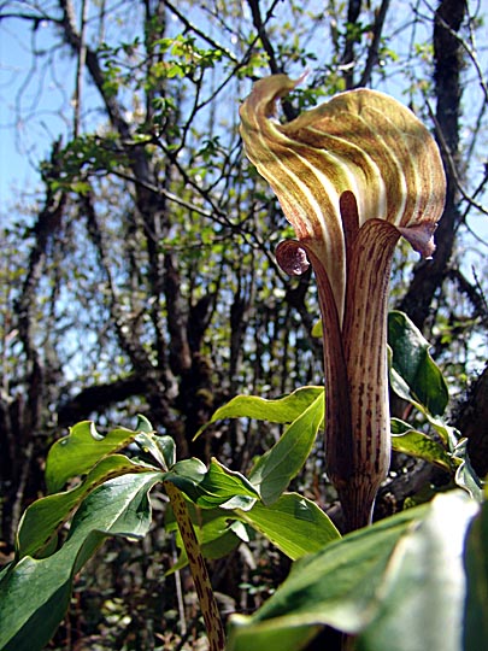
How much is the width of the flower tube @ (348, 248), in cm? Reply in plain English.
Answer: A grasp on the flower tube @ (348, 248) requires a jaw opening of about 5.3 centimeters.
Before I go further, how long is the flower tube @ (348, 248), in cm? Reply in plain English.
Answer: Lengthwise, the flower tube @ (348, 248) comes in at around 14.5 centimeters.
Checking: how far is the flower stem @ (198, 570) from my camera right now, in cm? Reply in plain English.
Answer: From where the picture was taken, the flower stem @ (198, 570) is about 33.0 centimeters away.
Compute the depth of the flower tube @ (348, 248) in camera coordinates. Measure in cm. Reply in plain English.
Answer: From the lens, the flower tube @ (348, 248) is about 32.7 centimeters away.
